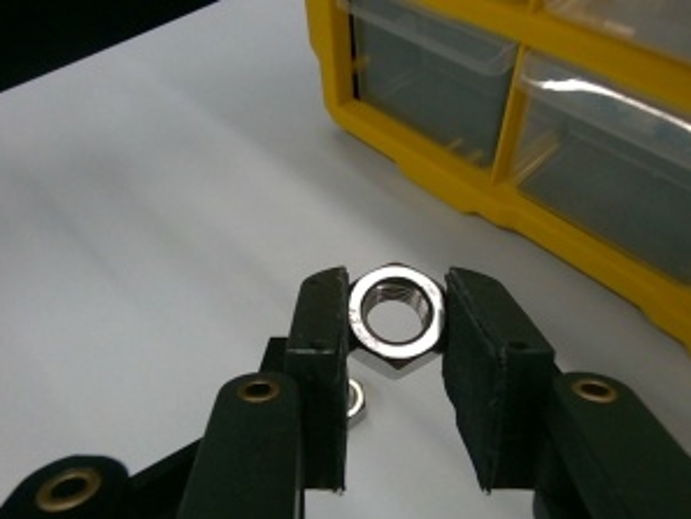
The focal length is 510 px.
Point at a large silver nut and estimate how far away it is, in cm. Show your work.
Location: (394, 282)
Opposite edges: (372, 272), (425, 355)
Apparent span = √((425 − 372)² + (355 − 272)²) = 98 px
True span ≈ 1.8 cm
Distance = focal length × true span / apparent span = 510 × 1.8 / 98 = 9.4 cm
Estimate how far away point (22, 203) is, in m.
0.330
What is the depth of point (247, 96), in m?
0.394
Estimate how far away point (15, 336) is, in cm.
26.7
